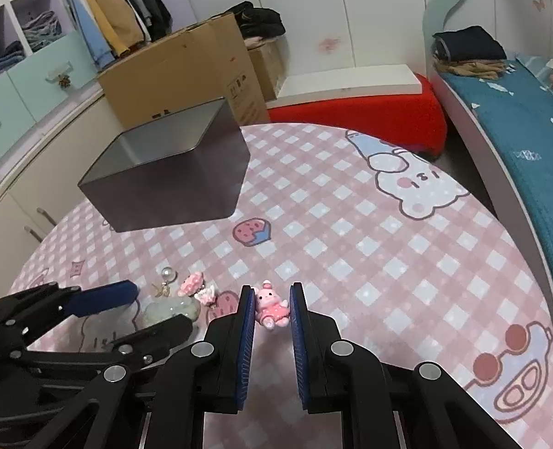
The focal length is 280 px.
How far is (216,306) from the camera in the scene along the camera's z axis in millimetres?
177

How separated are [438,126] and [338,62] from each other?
60.5 centimetres

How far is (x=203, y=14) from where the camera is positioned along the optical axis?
1145 millimetres

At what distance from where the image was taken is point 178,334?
0.148 metres

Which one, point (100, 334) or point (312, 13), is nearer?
point (100, 334)

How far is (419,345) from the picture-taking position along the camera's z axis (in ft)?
0.410

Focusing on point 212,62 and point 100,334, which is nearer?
point 100,334

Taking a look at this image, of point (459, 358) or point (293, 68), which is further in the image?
point (293, 68)

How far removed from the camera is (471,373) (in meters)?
0.104

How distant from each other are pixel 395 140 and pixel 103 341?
128.5cm

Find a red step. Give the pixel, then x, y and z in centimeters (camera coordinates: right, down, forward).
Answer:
(358, 115), at (34.9, -46.3, 111.7)

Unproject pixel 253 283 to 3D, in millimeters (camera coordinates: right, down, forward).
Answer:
(-15, 38, 182)

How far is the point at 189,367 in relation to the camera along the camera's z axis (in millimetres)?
65

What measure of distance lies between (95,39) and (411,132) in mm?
1381

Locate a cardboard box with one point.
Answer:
(183, 70)

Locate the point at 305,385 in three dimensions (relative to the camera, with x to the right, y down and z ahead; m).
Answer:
(0.008, 0.042, 0.066)

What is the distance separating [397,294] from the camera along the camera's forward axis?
14.9 cm

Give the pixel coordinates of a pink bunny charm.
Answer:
(270, 306)

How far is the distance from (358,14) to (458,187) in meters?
1.331

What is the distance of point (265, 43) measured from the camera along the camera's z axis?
41.80 inches

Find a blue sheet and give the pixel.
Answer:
(550, 161)
